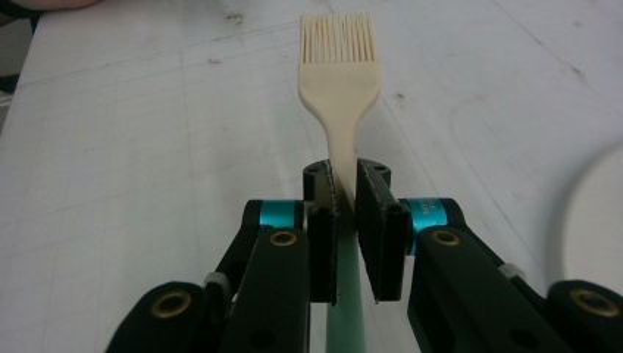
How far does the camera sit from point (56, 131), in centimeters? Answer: about 20.6 centimeters
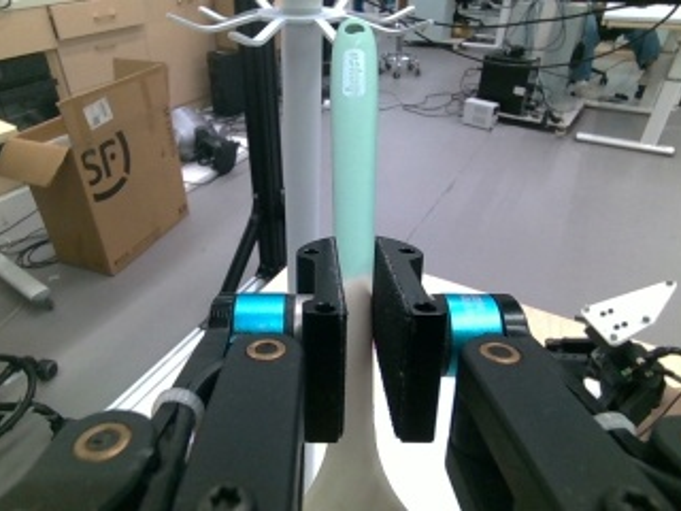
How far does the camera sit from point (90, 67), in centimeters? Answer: about 237.2 centimeters
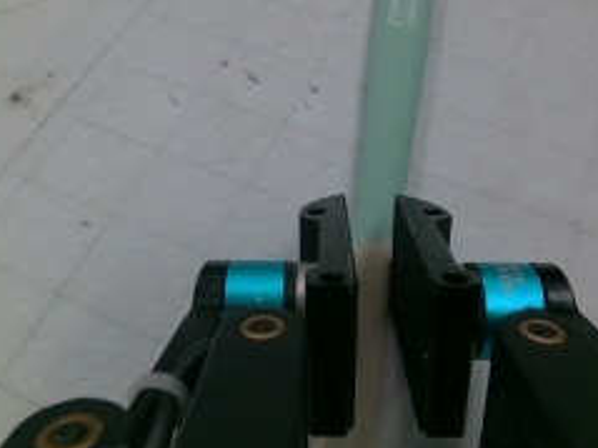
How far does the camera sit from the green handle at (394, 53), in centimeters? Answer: about 14.1 centimeters
